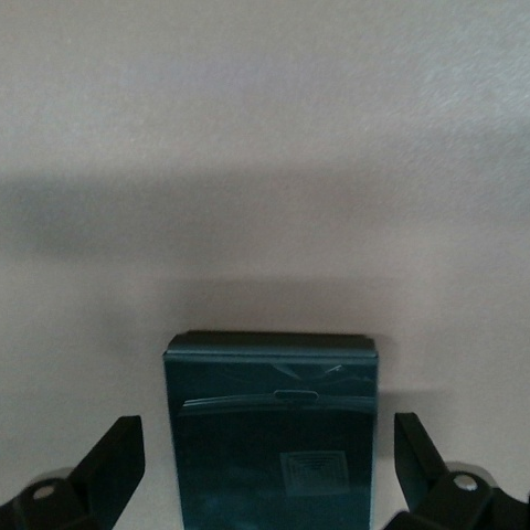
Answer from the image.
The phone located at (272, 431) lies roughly 0.030 m from the fingertips.
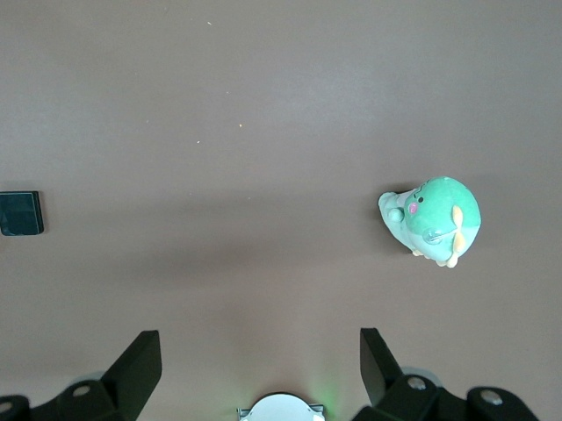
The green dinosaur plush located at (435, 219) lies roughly 0.382 m from the fingertips.
